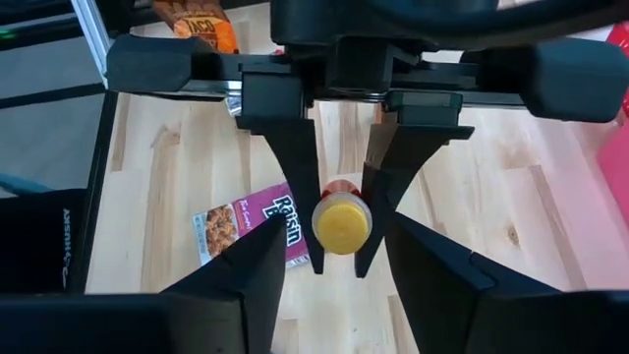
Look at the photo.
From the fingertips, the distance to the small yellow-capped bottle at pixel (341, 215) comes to 1 cm.
